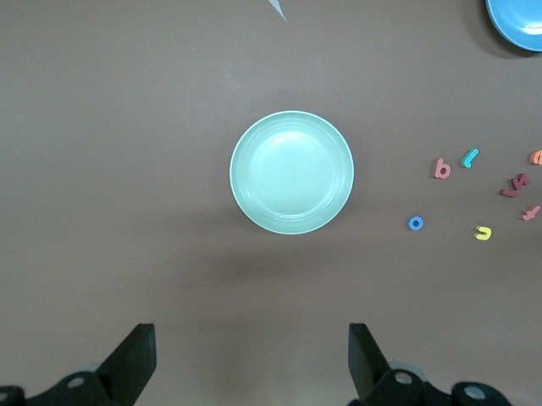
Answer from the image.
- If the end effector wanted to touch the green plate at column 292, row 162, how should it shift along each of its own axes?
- right 4.1 centimeters, then up 10.1 centimeters, then forward 38.4 centimeters
